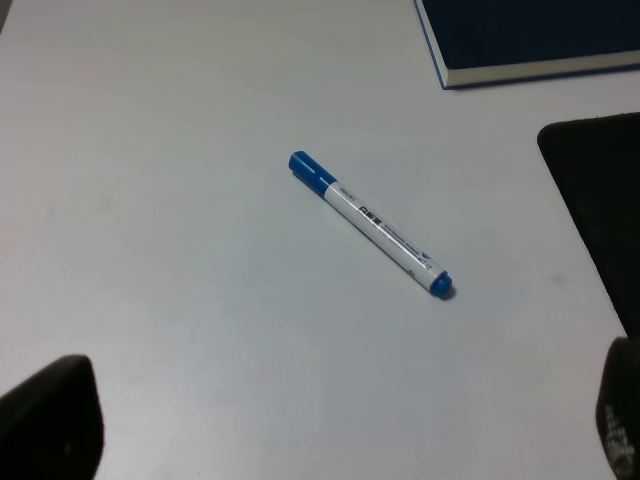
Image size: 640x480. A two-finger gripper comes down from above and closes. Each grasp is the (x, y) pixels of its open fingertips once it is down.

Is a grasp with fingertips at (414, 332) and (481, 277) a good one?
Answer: No

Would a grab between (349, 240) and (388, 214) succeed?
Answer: Yes

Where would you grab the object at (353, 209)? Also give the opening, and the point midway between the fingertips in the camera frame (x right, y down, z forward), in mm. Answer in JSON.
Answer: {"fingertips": [[345, 239], [383, 210]], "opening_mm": 34, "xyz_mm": [26, -12, 395]}

